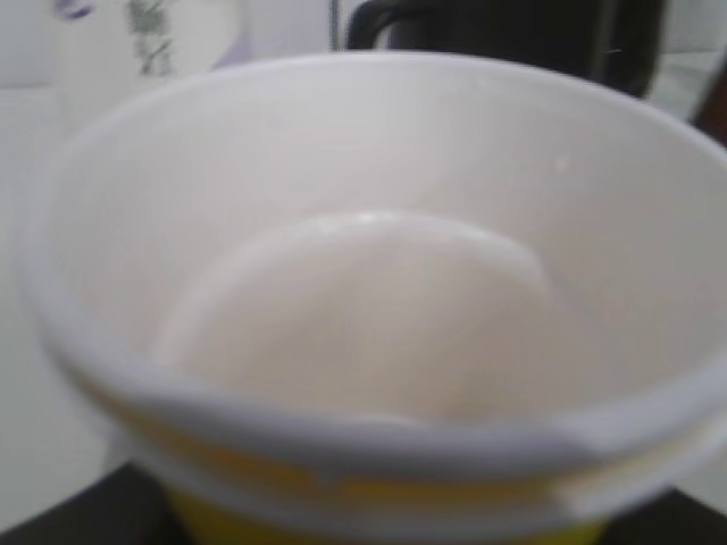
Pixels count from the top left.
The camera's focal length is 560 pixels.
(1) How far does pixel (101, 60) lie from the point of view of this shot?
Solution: Seen from the camera, pixel (101, 60) lies at a depth of 5.8 inches.
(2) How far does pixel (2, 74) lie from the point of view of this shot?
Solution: Seen from the camera, pixel (2, 74) lies at a depth of 12.7 inches.
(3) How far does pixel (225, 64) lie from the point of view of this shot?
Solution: Seen from the camera, pixel (225, 64) lies at a depth of 6.3 inches.
